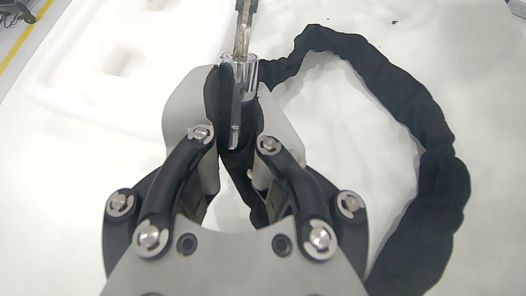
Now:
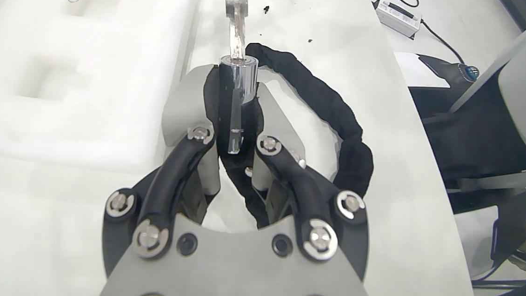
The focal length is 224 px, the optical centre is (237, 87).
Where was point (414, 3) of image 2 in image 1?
out of view
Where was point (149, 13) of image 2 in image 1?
[209, 4]
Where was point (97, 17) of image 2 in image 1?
[167, 11]
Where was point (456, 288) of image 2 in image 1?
out of view
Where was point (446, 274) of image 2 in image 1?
out of view
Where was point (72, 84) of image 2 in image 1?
[140, 65]
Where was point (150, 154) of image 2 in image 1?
hidden
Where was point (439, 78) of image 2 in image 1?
out of view
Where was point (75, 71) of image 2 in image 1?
[144, 55]
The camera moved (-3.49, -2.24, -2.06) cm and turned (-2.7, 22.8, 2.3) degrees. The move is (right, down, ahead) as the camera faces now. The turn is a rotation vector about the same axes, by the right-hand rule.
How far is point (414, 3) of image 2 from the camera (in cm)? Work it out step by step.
Match in image 1: out of view, so can't triangulate
Estimated depth ≈ 134.7 cm
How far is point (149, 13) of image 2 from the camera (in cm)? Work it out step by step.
Match in image 1: (209, 4)
Lens distortion: small
With the camera's turn undone = (209, 4) rotated by (2.7, -22.8, -2.3) degrees = (102, -19)
Shift in x = 102 - 149 = -47 px
Pixels from centre = 102 - 237 = -135 px
Depth = (focal length × move right - pixels from centre × move ahead) / shift = (224 × (-3.49) - (-135) × (-2.06)) / (-47) = (-781.76 - 278.1) / (-47) = -1059.86 / (-47) = 22.6 cm
